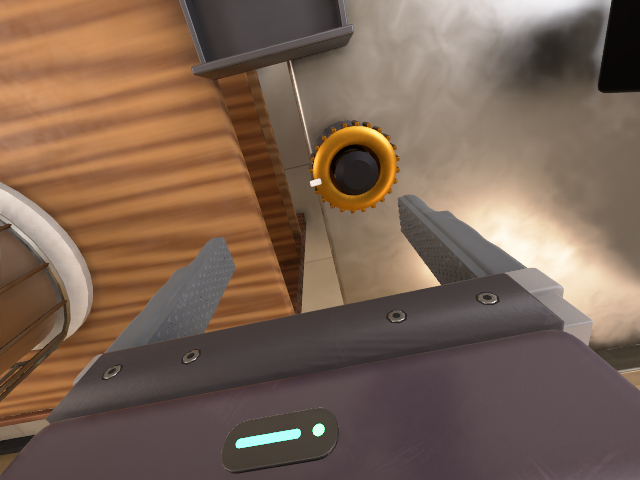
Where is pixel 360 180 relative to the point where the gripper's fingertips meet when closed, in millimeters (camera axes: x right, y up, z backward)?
(54, 69, -170)

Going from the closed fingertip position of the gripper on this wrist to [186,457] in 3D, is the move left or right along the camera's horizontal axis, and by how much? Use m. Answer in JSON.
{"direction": "left", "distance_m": 0.017}

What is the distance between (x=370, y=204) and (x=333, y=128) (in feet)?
0.357

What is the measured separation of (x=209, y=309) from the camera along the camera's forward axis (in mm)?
147

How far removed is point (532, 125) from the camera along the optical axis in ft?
1.516

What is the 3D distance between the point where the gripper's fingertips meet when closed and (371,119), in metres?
0.336

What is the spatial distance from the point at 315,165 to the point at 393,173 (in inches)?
3.98

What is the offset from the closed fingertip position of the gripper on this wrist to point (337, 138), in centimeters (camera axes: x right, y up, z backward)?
(2.6, 12.0, -16.7)

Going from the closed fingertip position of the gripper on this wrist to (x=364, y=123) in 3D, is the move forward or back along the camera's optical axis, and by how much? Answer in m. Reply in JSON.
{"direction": "forward", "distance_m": 0.181}

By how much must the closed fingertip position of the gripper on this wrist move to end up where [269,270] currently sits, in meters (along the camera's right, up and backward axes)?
(-0.095, -0.064, -0.387)

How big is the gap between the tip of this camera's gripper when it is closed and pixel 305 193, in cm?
121.8

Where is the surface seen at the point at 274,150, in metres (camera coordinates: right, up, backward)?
(-0.160, 0.315, -1.021)

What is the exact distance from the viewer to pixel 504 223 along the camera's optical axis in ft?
1.750

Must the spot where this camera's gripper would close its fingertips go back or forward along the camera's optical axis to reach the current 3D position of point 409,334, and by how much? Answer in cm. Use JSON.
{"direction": "back", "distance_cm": 12.4}

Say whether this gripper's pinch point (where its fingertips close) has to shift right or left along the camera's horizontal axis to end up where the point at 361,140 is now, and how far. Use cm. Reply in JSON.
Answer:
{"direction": "right", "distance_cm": 5.5}

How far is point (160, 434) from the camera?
0.172 feet

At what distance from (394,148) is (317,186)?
10.8cm

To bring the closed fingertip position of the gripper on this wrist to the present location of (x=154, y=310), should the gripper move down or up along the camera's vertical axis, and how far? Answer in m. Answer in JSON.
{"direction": "down", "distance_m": 0.032}

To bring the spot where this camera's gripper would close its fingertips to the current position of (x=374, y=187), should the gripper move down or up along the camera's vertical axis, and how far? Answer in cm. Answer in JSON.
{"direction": "up", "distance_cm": 6.6}

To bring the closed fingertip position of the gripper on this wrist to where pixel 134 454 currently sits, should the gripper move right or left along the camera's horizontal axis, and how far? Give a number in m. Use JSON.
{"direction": "left", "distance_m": 0.028}
